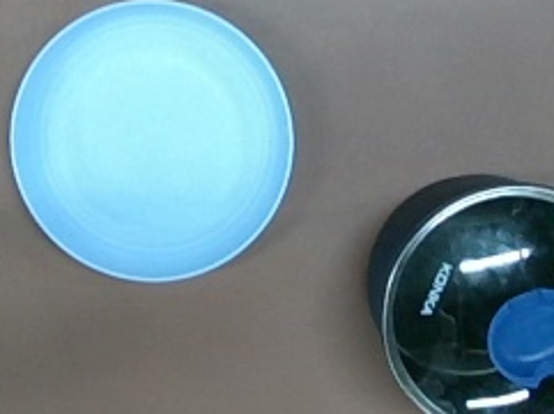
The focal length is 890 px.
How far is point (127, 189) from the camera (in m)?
0.651
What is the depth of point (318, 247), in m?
0.660
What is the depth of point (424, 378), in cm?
56.1
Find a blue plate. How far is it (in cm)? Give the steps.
Position in the image: (150, 123)
Edge pixels: (12, 141), (293, 141)
Size in the image = 293 - 12 = 281 px
True size ≈ 19.8 cm
Distance = focal length * true size / size in the image = 890 * 19.8 / 281 = 62.7 cm
